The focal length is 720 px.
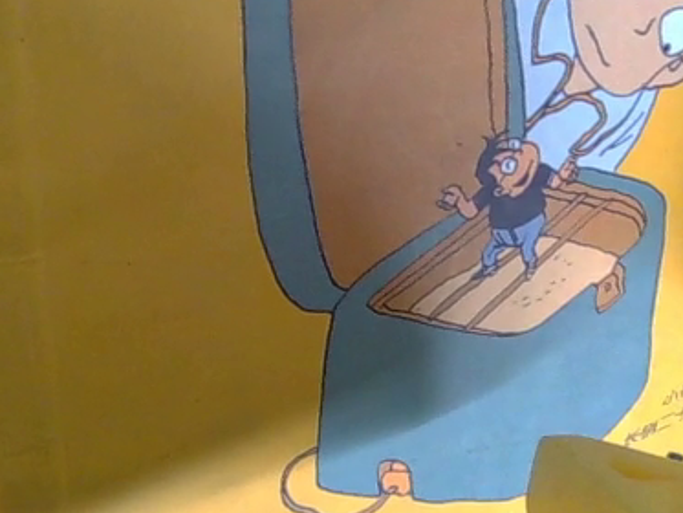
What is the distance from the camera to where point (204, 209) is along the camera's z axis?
0.075 meters

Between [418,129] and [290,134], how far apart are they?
0.017m

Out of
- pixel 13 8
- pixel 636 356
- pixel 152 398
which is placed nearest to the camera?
pixel 13 8

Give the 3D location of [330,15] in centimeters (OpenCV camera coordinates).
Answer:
(-0.1, -2.5, 7.4)

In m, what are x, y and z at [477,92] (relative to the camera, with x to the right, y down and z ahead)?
(0.016, -0.020, 0.088)

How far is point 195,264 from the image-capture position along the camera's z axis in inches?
3.05

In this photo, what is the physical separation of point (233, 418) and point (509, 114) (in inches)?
2.01

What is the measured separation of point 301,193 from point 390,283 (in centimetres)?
1.9

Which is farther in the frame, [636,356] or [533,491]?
[636,356]

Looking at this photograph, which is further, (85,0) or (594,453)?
(594,453)

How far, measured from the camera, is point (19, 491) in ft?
0.257

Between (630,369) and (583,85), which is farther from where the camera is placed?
(630,369)

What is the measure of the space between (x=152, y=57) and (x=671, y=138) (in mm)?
79

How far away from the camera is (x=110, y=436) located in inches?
3.19

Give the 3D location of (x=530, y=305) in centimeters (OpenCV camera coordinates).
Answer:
(2.7, 0.7, 10.8)

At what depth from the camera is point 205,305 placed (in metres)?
0.080

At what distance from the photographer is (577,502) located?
0.087 meters

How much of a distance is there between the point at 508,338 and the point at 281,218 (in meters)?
0.045

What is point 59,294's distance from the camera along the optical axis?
71 mm

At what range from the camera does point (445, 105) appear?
0.283ft

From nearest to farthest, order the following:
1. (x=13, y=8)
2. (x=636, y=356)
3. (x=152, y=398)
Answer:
1. (x=13, y=8)
2. (x=152, y=398)
3. (x=636, y=356)

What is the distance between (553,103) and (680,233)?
0.039 m

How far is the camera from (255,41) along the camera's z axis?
7.1 cm
